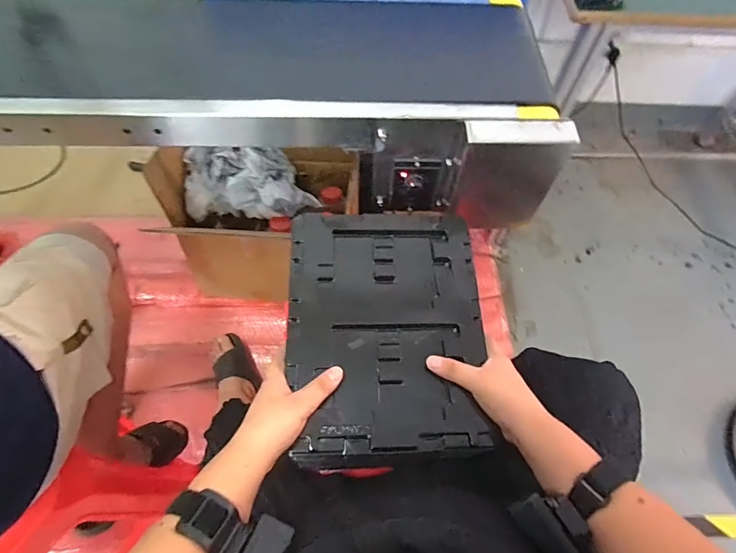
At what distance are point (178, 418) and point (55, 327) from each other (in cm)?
61.1

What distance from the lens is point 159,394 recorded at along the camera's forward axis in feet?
3.585

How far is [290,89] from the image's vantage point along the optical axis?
3.310 ft

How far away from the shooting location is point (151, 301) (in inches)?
46.75

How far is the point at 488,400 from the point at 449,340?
0.253 feet

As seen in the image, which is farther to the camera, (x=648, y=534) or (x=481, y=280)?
(x=481, y=280)

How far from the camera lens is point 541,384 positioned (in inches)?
22.35

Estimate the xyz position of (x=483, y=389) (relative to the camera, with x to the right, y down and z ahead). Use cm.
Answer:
(11.9, 11.7, 44.6)

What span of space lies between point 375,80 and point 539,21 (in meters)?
0.725

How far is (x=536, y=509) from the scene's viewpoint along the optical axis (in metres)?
0.368

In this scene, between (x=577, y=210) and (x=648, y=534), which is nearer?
(x=648, y=534)

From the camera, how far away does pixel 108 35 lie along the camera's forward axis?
0.834 m

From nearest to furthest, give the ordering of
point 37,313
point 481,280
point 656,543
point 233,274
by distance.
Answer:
point 656,543 → point 37,313 → point 233,274 → point 481,280

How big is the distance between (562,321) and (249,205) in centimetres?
95.4

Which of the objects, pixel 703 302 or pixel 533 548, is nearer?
pixel 533 548

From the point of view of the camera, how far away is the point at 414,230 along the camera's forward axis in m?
0.554

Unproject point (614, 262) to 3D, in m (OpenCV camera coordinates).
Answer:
(0.790, -0.043, 1.388)

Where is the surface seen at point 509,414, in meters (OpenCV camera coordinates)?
(0.139, 0.136, 0.426)

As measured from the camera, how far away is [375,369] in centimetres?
46.9

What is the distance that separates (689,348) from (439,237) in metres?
1.114

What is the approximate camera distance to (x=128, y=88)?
911 mm

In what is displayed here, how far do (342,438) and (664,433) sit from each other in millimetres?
1083

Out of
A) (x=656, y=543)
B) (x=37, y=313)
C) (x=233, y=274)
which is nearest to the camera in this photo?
(x=656, y=543)
